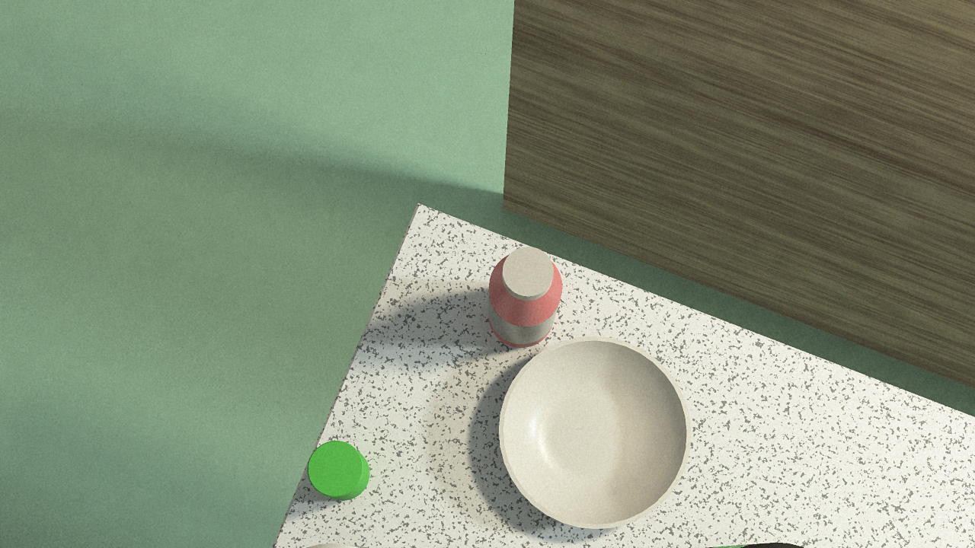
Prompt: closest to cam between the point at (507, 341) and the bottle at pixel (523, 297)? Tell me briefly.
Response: Looks like the bottle at pixel (523, 297).

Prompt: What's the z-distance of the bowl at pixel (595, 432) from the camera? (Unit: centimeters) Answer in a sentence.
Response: It's roughly 86.1 cm from the lens.

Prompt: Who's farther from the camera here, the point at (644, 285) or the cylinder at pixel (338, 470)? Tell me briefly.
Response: the point at (644, 285)

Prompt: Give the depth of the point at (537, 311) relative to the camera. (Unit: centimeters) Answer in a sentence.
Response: It's about 77.6 cm away.

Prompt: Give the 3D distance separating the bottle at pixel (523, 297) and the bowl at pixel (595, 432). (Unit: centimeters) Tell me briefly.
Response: Looks like 15.4 cm.

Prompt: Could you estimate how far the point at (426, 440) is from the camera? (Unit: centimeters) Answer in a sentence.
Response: It's 86.3 cm away.

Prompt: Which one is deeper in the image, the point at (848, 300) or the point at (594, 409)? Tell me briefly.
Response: Farther: the point at (848, 300)

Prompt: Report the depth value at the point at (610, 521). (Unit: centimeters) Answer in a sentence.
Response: The camera is 82.4 cm from the point at (610, 521).

